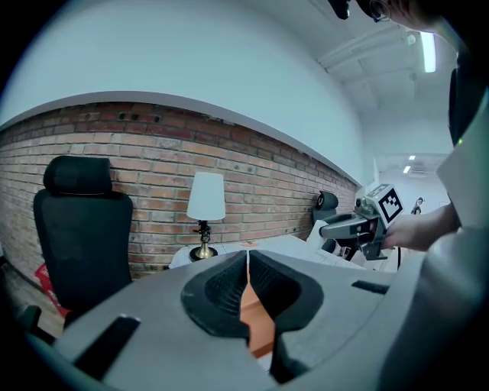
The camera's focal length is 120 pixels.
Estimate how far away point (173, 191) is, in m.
0.504
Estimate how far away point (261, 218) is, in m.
0.758
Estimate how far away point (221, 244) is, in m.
0.630
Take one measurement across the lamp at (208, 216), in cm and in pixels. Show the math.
Actual size ~ 13.8 cm
Edge pixels: (188, 216), (224, 216)
Size in the image = 224 - 188 = 36 px
